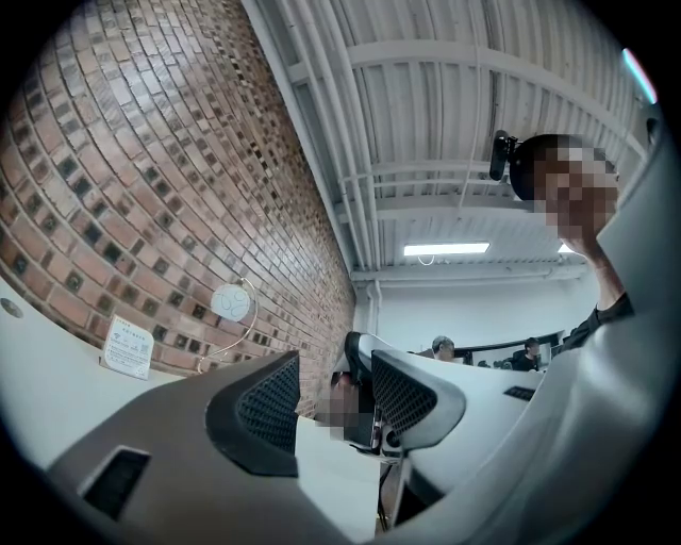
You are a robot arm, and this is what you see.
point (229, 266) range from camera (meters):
0.6
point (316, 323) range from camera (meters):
1.4
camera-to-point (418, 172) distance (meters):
1.7
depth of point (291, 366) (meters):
0.1
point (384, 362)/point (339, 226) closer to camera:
point (384, 362)
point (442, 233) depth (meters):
2.4
